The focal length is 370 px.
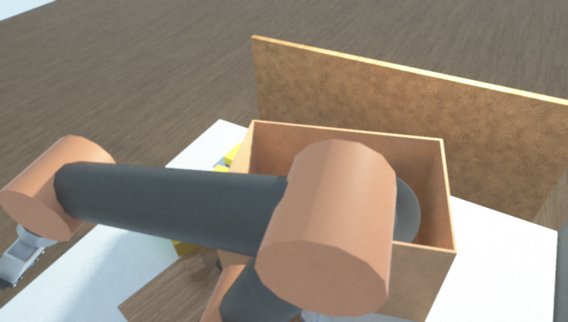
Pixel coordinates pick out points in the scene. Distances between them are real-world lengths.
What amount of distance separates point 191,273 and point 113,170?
1.221ft

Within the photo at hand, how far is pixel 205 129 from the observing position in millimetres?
2402

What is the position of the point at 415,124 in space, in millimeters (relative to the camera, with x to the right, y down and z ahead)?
(386, -107, 1082)

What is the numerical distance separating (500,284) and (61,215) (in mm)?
763

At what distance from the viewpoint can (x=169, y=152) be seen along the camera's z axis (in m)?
2.25

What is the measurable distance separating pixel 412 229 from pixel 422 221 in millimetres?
135

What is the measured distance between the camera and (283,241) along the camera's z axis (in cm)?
24.9

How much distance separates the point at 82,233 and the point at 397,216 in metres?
1.67

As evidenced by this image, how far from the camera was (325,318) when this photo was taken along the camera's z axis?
2.122 ft

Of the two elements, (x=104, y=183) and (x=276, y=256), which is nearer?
(x=276, y=256)

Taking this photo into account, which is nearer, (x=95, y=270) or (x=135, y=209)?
(x=135, y=209)

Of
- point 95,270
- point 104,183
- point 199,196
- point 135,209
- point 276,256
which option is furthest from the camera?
point 95,270

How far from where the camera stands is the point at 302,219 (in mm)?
256

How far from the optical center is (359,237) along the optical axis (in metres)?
0.25

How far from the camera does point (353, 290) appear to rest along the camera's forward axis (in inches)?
10.43

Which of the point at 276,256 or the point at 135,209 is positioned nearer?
the point at 276,256

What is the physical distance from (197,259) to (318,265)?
0.55 metres

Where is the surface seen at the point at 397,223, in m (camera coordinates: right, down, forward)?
(0.211, 0.115, 0.686)

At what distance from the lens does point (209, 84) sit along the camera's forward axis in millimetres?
2824

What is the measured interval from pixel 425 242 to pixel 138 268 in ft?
1.94

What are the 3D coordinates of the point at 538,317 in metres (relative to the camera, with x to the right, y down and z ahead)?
(0.462, 0.283, 0.668)

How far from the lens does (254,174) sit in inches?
13.54

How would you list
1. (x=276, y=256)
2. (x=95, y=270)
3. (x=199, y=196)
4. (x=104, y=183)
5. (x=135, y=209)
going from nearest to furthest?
1. (x=276, y=256)
2. (x=199, y=196)
3. (x=135, y=209)
4. (x=104, y=183)
5. (x=95, y=270)
